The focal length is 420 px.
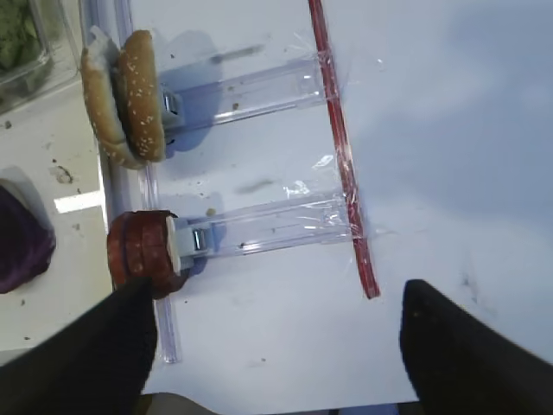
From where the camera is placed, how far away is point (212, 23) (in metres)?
0.358

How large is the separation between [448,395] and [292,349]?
25.0 cm

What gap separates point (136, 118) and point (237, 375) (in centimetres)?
21.0

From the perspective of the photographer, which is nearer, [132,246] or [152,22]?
[132,246]

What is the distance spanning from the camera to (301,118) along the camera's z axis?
33.8cm

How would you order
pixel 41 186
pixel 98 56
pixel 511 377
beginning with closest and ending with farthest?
pixel 511 377
pixel 98 56
pixel 41 186

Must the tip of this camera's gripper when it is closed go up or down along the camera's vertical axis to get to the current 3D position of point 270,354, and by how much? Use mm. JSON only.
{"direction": "down", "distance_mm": 92}

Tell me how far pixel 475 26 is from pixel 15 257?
405mm

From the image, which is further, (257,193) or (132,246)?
(257,193)

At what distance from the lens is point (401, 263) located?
1.037ft

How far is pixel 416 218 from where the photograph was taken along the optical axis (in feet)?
1.037

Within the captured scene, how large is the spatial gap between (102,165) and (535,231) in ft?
1.107

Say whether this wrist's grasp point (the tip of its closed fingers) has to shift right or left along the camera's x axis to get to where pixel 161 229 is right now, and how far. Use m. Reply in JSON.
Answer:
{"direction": "left", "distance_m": 0.082}

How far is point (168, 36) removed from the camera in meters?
0.365

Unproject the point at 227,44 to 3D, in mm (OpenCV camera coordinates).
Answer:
(-43, -125, 354)

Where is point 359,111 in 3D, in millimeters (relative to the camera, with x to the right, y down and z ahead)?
(63, -65, 329)

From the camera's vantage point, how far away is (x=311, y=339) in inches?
12.81

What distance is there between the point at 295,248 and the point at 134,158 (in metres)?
0.138

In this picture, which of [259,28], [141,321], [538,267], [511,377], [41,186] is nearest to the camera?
[511,377]

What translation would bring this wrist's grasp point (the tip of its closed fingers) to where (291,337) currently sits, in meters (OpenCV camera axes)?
(0.010, 0.078, 0.209)

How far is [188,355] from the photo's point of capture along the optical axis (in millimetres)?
342

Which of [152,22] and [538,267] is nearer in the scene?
[538,267]

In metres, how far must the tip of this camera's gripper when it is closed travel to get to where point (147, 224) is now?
0.202

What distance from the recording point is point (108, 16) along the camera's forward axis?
1.237ft

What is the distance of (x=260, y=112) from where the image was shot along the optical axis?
0.344 meters

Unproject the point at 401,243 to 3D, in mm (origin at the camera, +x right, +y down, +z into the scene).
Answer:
(92, 37, 317)

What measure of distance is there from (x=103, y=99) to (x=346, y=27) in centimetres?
19.3
